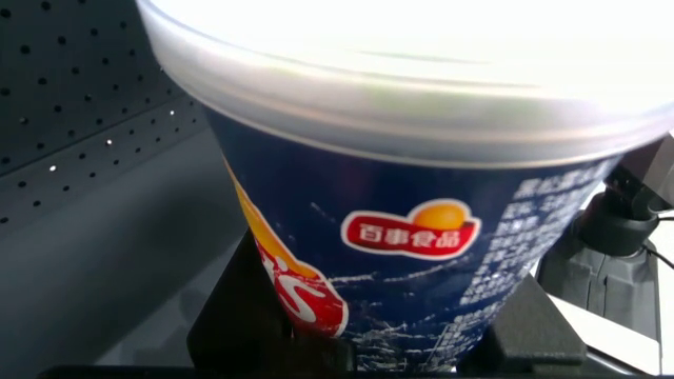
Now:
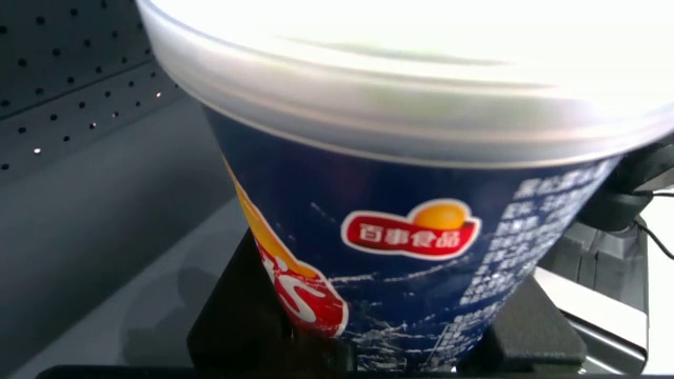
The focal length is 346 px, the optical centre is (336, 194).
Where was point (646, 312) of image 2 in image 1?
[658, 340]
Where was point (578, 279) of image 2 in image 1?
[587, 306]
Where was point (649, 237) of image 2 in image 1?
[659, 260]
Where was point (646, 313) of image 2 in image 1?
[658, 341]
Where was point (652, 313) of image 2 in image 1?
[665, 342]
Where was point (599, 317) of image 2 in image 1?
[609, 344]
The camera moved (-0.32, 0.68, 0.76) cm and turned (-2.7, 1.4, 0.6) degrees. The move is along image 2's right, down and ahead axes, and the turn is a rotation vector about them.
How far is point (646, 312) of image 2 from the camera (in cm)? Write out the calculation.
Same point in image 1: (658, 340)
Lens distortion: small
With the camera's turn undone = (658, 340) rotated by (2.7, -1.4, -0.6) degrees = (638, 315)
Shift in x = 638 - 646 = -8 px, too small to triangulate
Depth by eye ≈ 41.3 cm
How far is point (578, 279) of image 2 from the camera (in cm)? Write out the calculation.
Same point in image 1: (587, 306)
Lens distortion: small
With the camera's turn undone = (587, 306) rotated by (2.7, -1.4, -0.6) degrees = (572, 284)
Shift in x = 572 - 578 = -6 px, too small to triangulate
Depth by eye ≈ 43.6 cm
